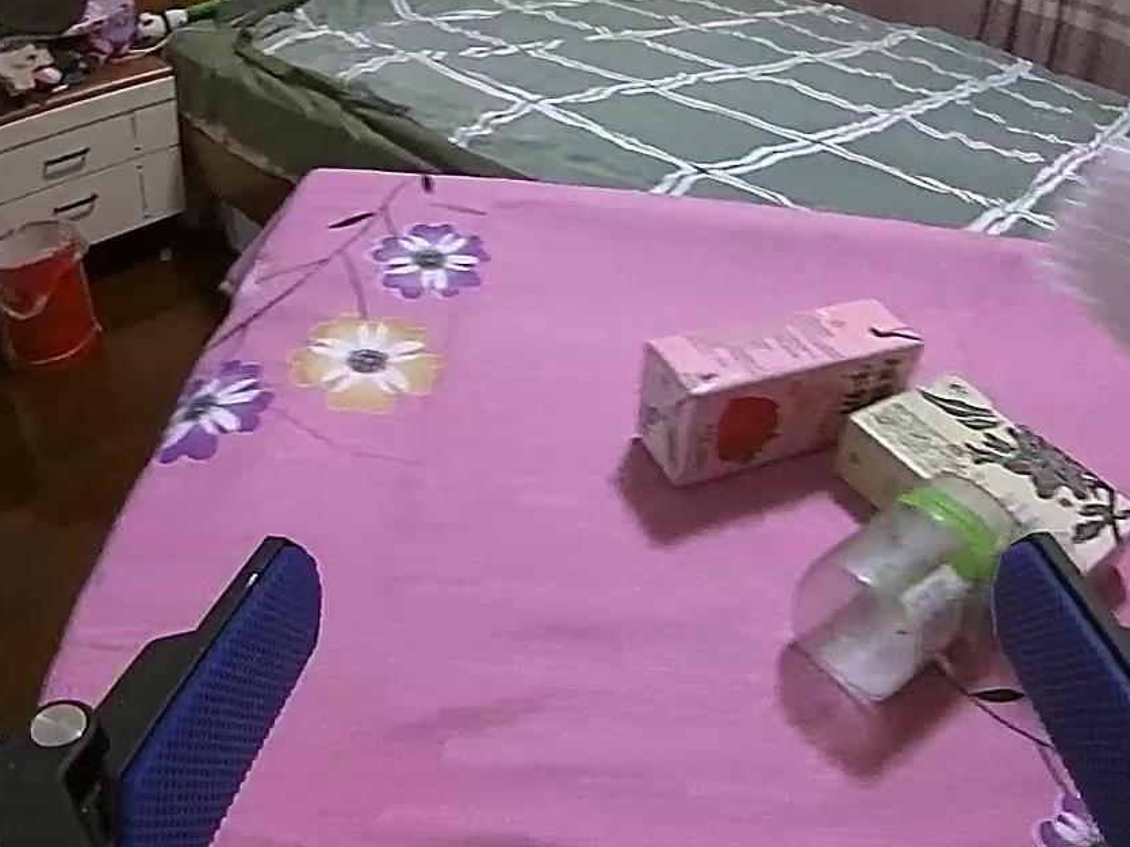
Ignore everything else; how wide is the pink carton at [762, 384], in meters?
roughly 0.057 m
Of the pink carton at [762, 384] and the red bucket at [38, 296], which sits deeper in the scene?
I'd go with the red bucket.
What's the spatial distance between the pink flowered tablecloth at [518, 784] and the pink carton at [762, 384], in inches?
The distance is about 6.7 in.
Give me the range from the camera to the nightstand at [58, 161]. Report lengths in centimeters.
It's 142.1 cm away.
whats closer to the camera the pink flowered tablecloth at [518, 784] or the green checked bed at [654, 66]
It's the pink flowered tablecloth.
